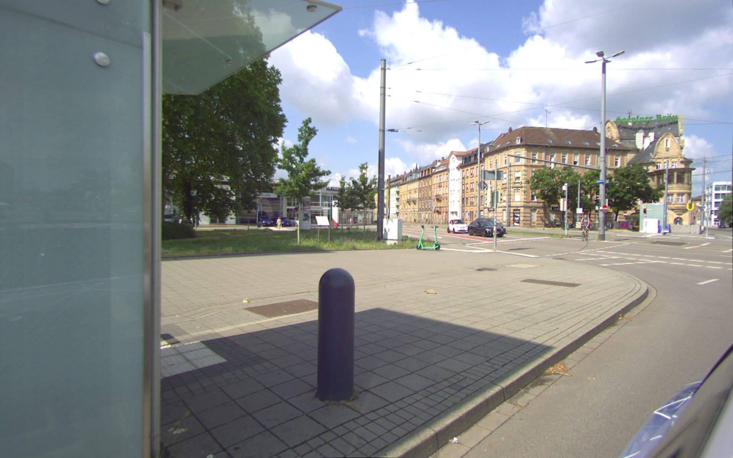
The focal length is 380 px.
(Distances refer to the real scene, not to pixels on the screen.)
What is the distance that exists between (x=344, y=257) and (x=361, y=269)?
289cm

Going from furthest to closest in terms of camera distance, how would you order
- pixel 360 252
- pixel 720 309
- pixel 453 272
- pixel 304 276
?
pixel 360 252
pixel 453 272
pixel 304 276
pixel 720 309

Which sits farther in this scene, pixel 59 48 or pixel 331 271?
pixel 331 271

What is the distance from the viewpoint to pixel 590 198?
218ft

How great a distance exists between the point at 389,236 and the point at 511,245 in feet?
27.8

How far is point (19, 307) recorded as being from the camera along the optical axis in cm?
596

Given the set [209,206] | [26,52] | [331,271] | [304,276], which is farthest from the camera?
[209,206]

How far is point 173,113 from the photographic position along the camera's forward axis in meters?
1.88

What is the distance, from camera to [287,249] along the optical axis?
14754mm

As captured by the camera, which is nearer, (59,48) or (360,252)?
(59,48)

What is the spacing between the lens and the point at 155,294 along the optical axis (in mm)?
7005

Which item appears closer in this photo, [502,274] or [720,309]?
[720,309]

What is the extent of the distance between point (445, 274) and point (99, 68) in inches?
391

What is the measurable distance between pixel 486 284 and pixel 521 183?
70.0m

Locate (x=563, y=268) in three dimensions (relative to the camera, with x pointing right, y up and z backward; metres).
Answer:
(6.51, -1.36, -12.21)

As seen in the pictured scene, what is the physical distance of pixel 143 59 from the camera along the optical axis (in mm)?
1690

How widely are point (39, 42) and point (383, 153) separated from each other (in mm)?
20614

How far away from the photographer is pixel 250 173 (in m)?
32.8

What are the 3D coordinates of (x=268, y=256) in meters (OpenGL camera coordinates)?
(-3.17, -1.04, -12.96)

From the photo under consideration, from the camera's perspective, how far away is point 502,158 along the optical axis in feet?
252

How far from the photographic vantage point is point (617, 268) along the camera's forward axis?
40.5 ft

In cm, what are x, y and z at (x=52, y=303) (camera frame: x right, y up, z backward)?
(-504, -123, -618)

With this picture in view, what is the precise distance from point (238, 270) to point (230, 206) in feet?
105
